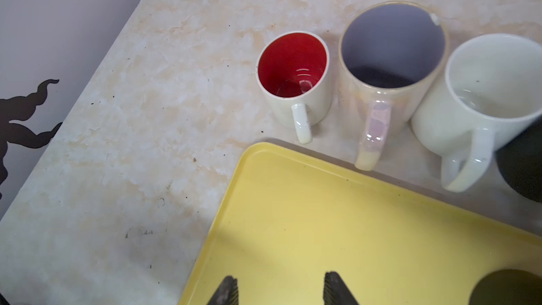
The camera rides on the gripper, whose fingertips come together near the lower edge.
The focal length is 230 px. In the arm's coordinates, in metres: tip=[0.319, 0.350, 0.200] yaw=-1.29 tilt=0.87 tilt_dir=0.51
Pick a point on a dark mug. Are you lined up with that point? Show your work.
Dark mug: pixel (534, 167)
Going straight down, the gripper lands at: (318, 264)
Error right in the picture ≈ 0.202 m
Error up in the picture ≈ 0.077 m
Picture right, in the arm's axes = (cos(yaw), sin(yaw)) = (cos(-1.29), sin(-1.29)) = (0.277, -0.961)
Picture up, in the arm's axes = (-sin(yaw), cos(yaw)) = (0.961, 0.277)
Move = error right × picture right + error up × picture up = 0.202 × (0.277, -0.961) + 0.077 × (0.961, 0.277) = (0.130, -0.173) m
New position = tip + move = (0.319, 0.350) + (0.130, -0.173) = (0.449, 0.177) m
Length of the move = √(0.130² + (-0.173)²) = 0.216 m
Lined up (within 0.02 m)? 0.216 ≥ 0.02, so no
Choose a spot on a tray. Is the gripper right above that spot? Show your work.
Tray: pixel (308, 218)
Going straight down, the gripper lands at: (318, 264)
Error right in the picture ≈ -0.009 m
Error up in the picture ≈ 0.047 m
Picture right, in the arm's axes = (cos(yaw), sin(yaw)) = (cos(-1.29), sin(-1.29)) = (0.277, -0.961)
Picture up, in the arm's axes = (-sin(yaw), cos(yaw)) = (0.961, 0.277)
Move = error right × picture right + error up × picture up = -0.009 × (0.277, -0.961) + 0.047 × (0.961, 0.277) = (0.043, 0.022) m
New position = tip + move = (0.319, 0.350) + (0.043, 0.022) = (0.362, 0.372) m
Length of the move = √(0.043² + 0.022²) = 0.048 m
Lined up (within 0.02 m)? 0.048 ≥ 0.02, so no
